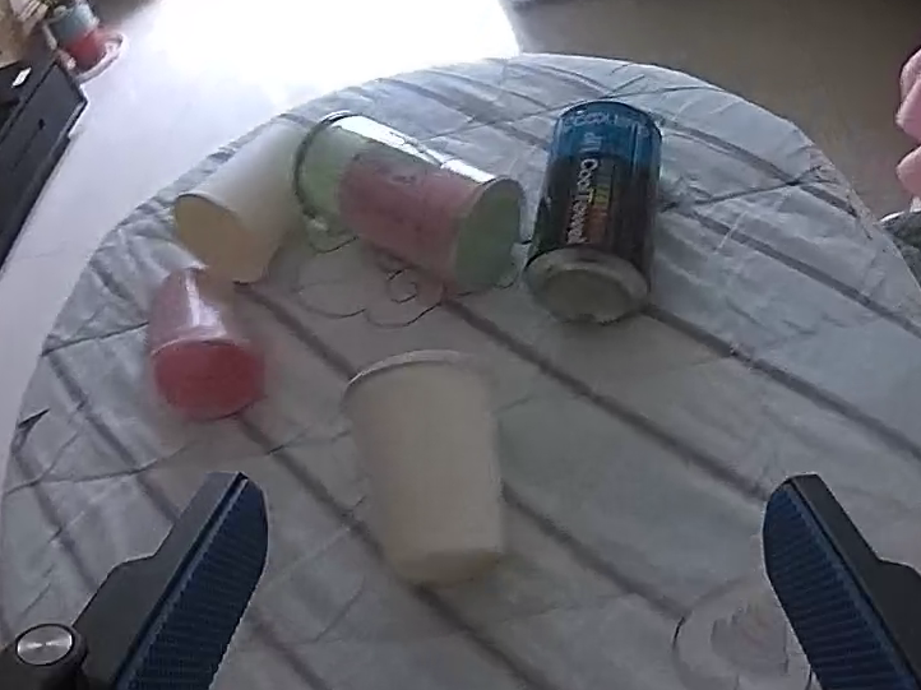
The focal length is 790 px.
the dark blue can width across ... 6.0 centimeters
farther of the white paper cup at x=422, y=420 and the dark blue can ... The dark blue can
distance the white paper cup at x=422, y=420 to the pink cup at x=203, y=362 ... 14.2 centimeters
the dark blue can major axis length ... 12.4 centimeters
